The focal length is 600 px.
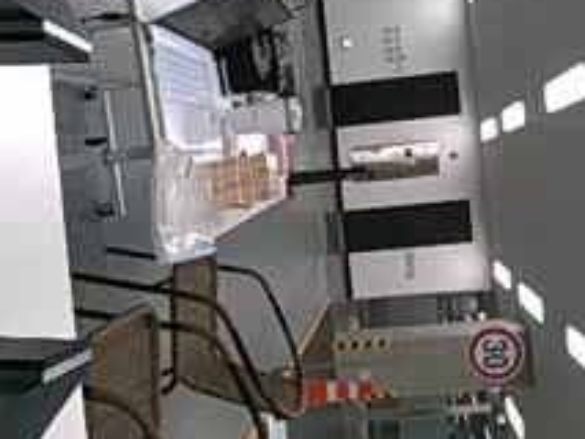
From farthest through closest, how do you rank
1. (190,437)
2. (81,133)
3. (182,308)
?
1. (190,437)
2. (81,133)
3. (182,308)

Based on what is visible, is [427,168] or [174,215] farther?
[427,168]

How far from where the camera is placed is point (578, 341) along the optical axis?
546.4 cm

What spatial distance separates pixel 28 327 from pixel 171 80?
2.448ft

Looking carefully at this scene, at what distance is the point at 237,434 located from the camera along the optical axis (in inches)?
148.07

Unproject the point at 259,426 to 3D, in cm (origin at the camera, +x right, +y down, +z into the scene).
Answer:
(-8.9, 59.5, 175.0)

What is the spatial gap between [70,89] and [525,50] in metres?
5.55

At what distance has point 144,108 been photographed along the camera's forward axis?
1.12m

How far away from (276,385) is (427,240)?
7622 millimetres

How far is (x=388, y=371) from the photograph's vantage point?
26.177ft

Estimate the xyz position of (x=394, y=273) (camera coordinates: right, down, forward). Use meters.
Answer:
(1.649, 0.855, 9.515)

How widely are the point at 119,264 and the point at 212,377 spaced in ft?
2.44

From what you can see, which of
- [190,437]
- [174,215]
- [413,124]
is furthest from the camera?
[413,124]

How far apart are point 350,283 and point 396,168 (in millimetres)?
2011

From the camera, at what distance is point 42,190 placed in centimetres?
57.9

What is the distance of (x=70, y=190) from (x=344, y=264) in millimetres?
7704

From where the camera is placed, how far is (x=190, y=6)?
1111 mm

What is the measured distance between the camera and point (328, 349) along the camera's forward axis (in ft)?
26.84

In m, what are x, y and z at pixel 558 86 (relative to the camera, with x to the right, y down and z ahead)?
(2.452, -1.226, 5.234)

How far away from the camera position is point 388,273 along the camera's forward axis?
953.3 centimetres

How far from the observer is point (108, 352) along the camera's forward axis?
1.45 meters

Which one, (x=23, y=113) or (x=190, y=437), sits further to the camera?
(x=190, y=437)

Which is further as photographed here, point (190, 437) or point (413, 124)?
point (413, 124)
